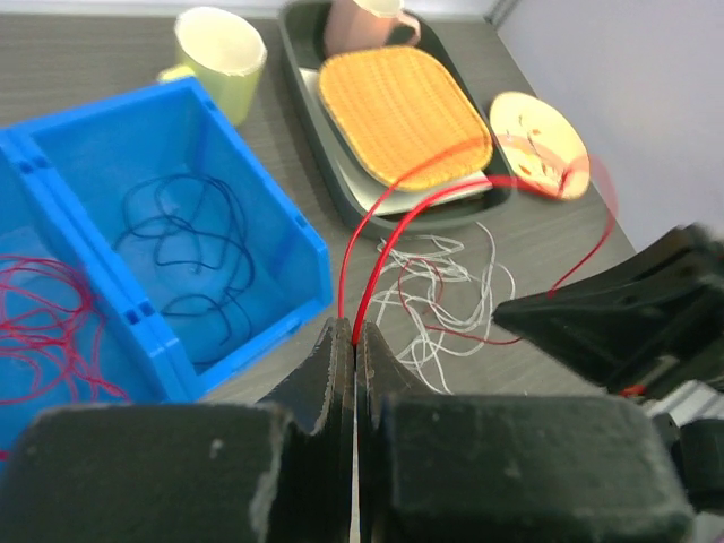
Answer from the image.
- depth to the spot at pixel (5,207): 36 cm
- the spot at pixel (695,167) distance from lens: 65 cm
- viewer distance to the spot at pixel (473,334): 53 cm
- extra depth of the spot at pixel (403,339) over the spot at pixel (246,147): 11 cm
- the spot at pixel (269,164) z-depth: 52 cm
